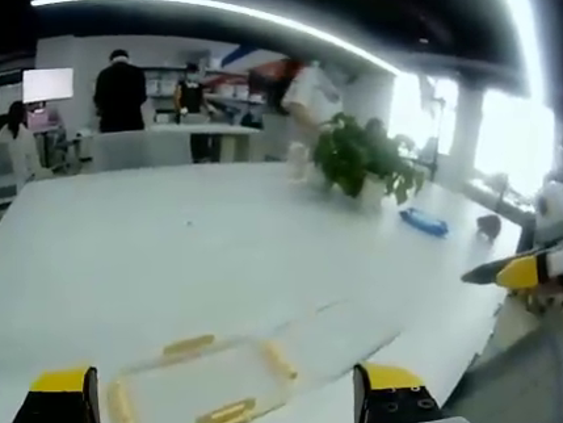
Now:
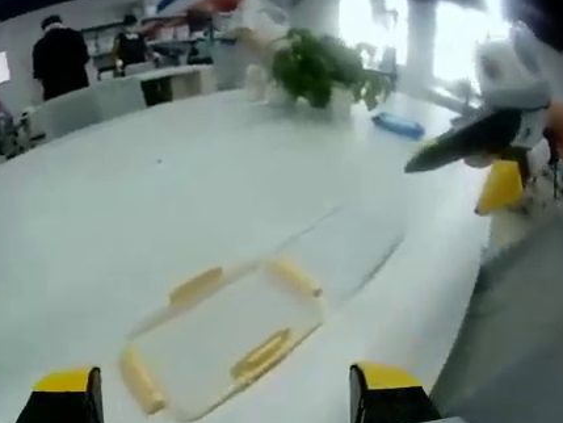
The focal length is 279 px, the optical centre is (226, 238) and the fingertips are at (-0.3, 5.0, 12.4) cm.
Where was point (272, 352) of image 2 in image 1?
[234, 416]
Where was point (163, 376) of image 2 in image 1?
[139, 410]
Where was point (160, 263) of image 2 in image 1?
[164, 318]
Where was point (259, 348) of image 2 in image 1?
[223, 409]
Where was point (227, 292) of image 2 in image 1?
[213, 358]
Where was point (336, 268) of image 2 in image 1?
[318, 357]
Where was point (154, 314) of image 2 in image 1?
[145, 361]
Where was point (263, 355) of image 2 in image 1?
[225, 415]
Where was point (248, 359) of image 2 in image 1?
[212, 415]
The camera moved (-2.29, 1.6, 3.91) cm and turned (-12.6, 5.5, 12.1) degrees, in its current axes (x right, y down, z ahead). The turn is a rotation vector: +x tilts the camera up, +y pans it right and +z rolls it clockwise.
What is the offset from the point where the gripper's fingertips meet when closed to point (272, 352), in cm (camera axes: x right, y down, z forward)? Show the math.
In image 1: (234, 416)
Lens distortion: too large to triangulate
Estimated depth: about 21.4 cm
Right of the camera: about 3.8 cm
Down from the camera: about 9.4 cm
Offset = (right, down, depth) - fingertips = (3.8, 9.4, 21.4) - (-0.3, 5.0, 12.4) = (4.1, 4.4, 9.0) cm
Is that point where the fingertips would close? no
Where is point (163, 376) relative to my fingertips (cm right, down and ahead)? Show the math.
In image 1: (139, 410)
Lens distortion: too large to triangulate
Estimated depth: about 21.9 cm
Right of the camera: about -5.5 cm
Down from the camera: about 12.1 cm
Offset = (right, down, depth) - fingertips = (-5.5, 12.1, 21.9) - (-0.3, 5.0, 12.4) = (-5.2, 7.1, 9.5) cm
Is that point where the fingertips would close? no
